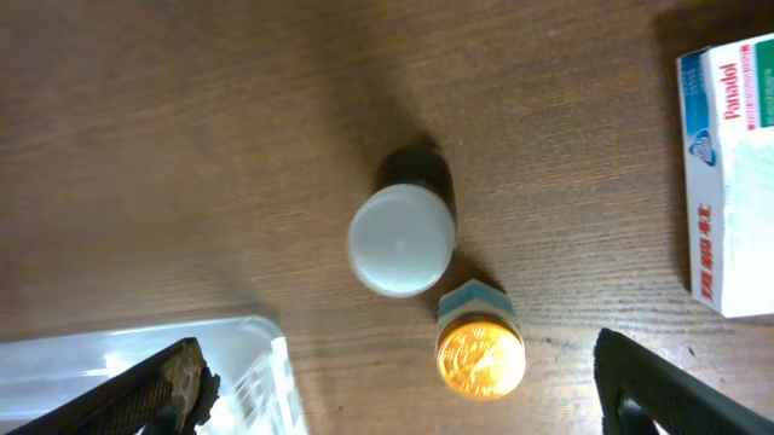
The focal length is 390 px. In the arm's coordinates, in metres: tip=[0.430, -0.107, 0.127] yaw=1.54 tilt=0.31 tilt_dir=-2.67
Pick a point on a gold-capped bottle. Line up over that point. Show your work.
Gold-capped bottle: at (480, 351)
Going straight down, the gripper lands at: (420, 240)
Offset right in the image ≈ 0.031 m
Offset up in the image ≈ -0.040 m
Image right, in the arm's axes = (cos(yaw), sin(yaw)) = (cos(1.54), sin(1.54)) = (0.031, 1.000)
Image up, in the arm's axes = (-sin(yaw), cos(yaw)) = (-1.000, 0.031)
Move = offset right * image right + offset up * image up = 0.031 * (0.031, 1.000) + (-0.040) * (-1.000, 0.031) = (0.041, 0.030) m
Goal = tip + move = (0.430, -0.107) + (0.041, 0.030) = (0.471, -0.077) m
Length of the move = sqrt(0.041^2 + 0.030^2) = 0.051 m
Lined up to begin with (within 0.02 m)? 0.051 >= 0.02, so no
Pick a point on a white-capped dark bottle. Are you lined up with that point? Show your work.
White-capped dark bottle: at (403, 237)
Going straight down, the gripper lands at: (420, 240)
Offset right in the image ≈ 0.002 m
Offset up in the image ≈ 0.025 m
Image right, in the arm's axes = (cos(yaw), sin(yaw)) = (cos(1.54), sin(1.54)) = (0.031, 1.000)
Image up, in the arm's axes = (-sin(yaw), cos(yaw)) = (-1.000, 0.031)
Move = offset right * image right + offset up * image up = 0.002 * (0.031, 1.000) + 0.025 * (-1.000, 0.031) = (-0.025, 0.003) m
Goal = tip + move = (0.430, -0.107) + (-0.025, 0.003) = (0.405, -0.104) m
Length of the move = sqrt((-0.025)^2 + 0.003^2) = 0.025 m
Lined up (within 0.02 m)? 0.025 >= 0.02, so no
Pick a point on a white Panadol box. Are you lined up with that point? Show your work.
White Panadol box: at (729, 169)
Going straight down, the gripper lands at: (420, 240)
Offset right in the image ≈ 0.136 m
Offset up in the image ≈ 0.042 m
Image right, in the arm's axes = (cos(yaw), sin(yaw)) = (cos(1.54), sin(1.54)) = (0.031, 1.000)
Image up, in the arm's axes = (-sin(yaw), cos(yaw)) = (-1.000, 0.031)
Move = offset right * image right + offset up * image up = 0.136 * (0.031, 1.000) + 0.042 * (-1.000, 0.031) = (-0.038, 0.137) m
Goal = tip + move = (0.430, -0.107) + (-0.038, 0.137) = (0.392, 0.030) m
Length of the move = sqrt((-0.038)^2 + 0.137^2) = 0.142 m
Lined up (within 0.02 m)? 0.142 >= 0.02, so no
